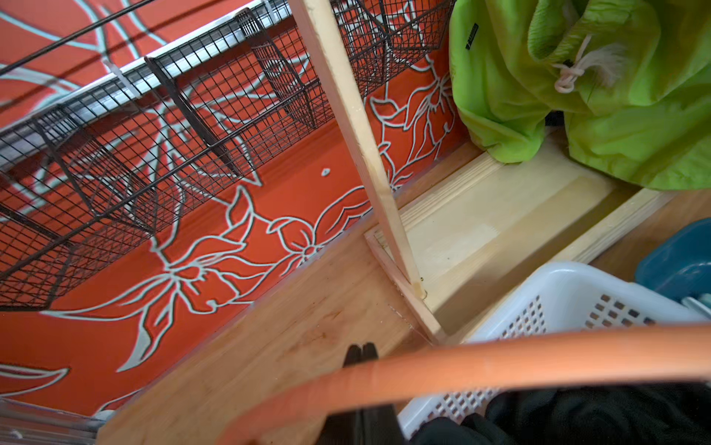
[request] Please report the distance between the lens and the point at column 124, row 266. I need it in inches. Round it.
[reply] 16 in
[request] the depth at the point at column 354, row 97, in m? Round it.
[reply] 0.20 m
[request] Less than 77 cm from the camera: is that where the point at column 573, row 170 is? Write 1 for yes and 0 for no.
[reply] 1
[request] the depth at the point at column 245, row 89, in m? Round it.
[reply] 0.37 m
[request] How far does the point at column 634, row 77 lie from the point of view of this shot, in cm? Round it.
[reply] 29 cm
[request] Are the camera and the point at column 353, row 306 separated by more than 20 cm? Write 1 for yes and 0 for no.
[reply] 1
